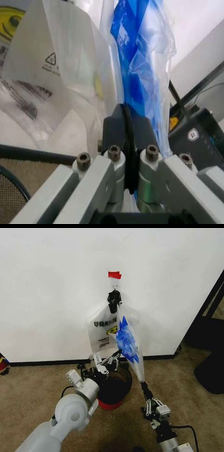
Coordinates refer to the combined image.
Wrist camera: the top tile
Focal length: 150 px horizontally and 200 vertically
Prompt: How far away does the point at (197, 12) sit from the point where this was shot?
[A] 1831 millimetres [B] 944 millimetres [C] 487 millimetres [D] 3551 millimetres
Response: C

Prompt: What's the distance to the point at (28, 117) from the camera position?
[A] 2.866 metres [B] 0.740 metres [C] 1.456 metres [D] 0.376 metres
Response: D

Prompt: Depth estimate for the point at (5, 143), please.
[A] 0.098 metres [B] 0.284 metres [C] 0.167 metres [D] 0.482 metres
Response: D

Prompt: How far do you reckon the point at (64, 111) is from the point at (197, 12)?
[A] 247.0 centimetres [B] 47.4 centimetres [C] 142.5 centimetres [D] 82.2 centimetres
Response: B

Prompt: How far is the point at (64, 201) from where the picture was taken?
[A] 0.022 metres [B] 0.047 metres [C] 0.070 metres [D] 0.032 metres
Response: C

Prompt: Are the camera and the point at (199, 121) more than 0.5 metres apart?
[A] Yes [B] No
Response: A

